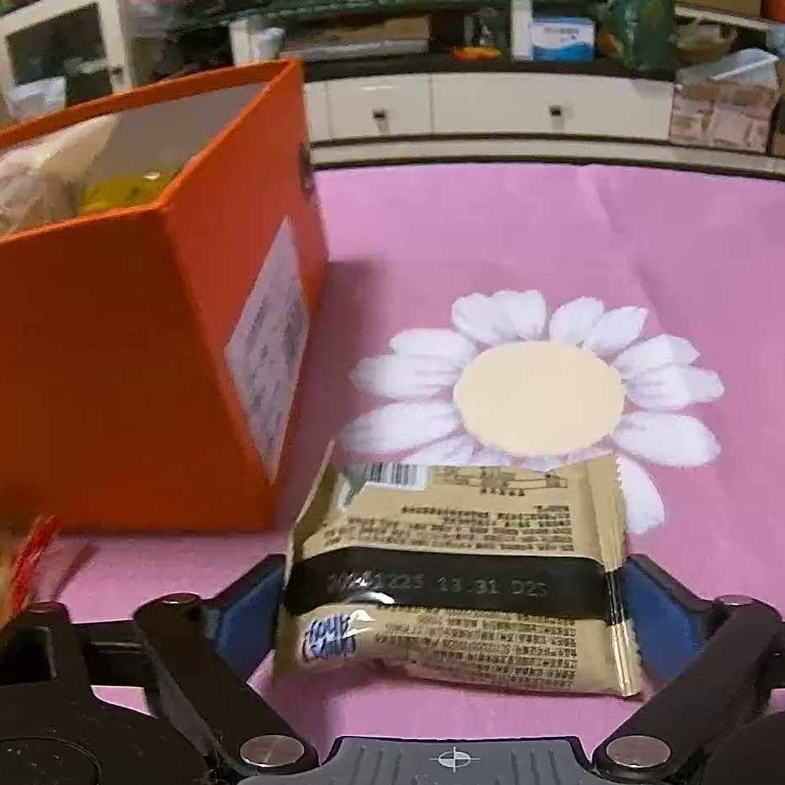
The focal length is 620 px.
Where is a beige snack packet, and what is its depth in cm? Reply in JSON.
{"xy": [451, 573], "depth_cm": 14.5}
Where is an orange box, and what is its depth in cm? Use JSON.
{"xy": [99, 370], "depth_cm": 13.1}
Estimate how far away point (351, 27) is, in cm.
128.8
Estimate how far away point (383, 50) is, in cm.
128.5
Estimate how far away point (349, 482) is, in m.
0.170
